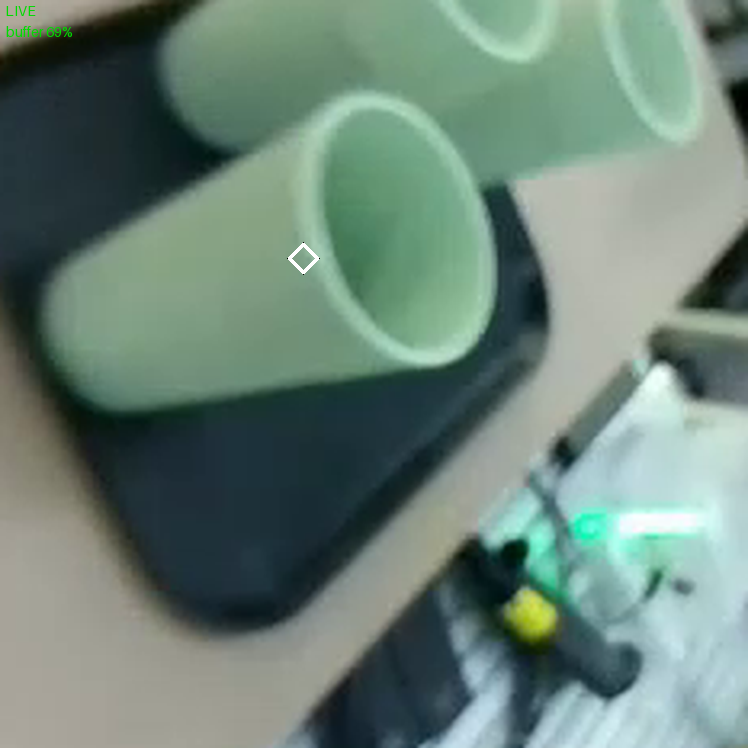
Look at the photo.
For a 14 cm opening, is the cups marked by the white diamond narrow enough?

yes

